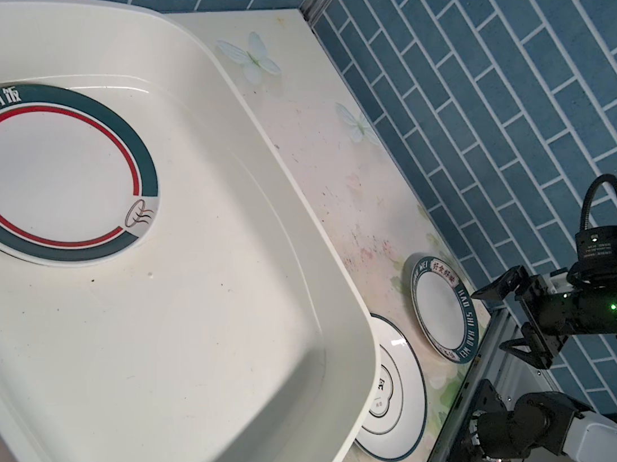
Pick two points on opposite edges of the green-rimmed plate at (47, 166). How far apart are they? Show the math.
Actual span ≈ 17.0 cm
Edge pixels: (49, 85), (49, 264)
Span in pixels = 264 - 85 = 179 px
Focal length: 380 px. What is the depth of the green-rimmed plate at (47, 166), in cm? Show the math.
Depth = focal length × actual span / span in pixels = 380 × 17.0 / 179 = 36.1 cm
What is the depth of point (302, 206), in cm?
43.0
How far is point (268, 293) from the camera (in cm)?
46.4
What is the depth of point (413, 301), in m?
0.617
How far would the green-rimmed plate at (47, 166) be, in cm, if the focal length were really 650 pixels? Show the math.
Depth = focal length × actual span / span in pixels = 650 × 17.0 / 179 = 61.7 cm
